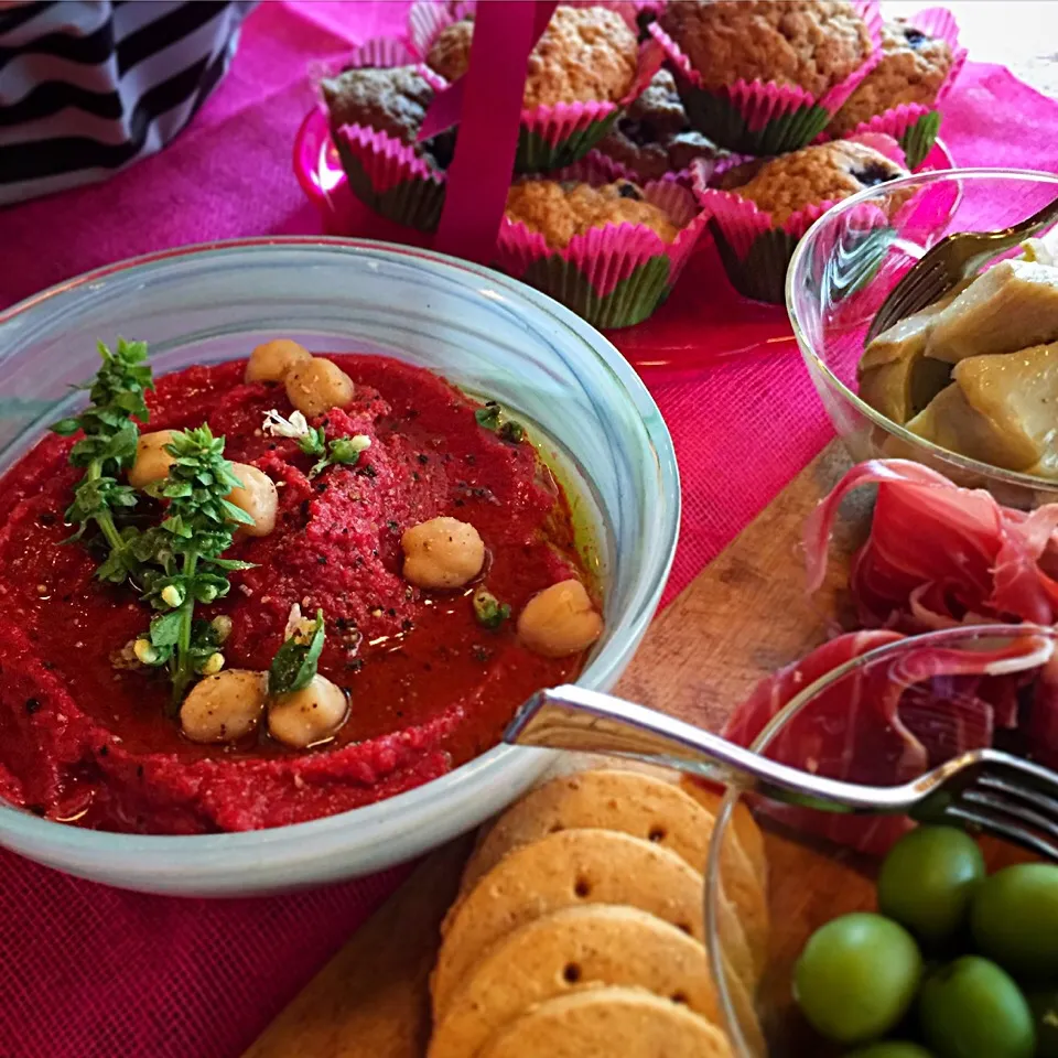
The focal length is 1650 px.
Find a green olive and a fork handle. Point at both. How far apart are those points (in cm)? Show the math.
Green olive: pixel (857, 978), depth ~ 24.8 cm
Fork handle: pixel (679, 751), depth ~ 25.7 cm
Gap in the image plane ~ 4.2 cm
Depth gap = 25.7 - 24.8 = 0.9 cm
Distance = sqrt(gap in the image plane**2 + depth gap**2) = sqrt(4.2**2 + 0.9**2) = 4.3 cm
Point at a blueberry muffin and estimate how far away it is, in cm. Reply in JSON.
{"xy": [559, 57], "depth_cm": 45.0}
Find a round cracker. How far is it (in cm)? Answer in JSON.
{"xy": [634, 819], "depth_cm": 30.6}
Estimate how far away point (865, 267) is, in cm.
39.7
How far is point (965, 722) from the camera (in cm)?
27.6
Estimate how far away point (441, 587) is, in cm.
32.3
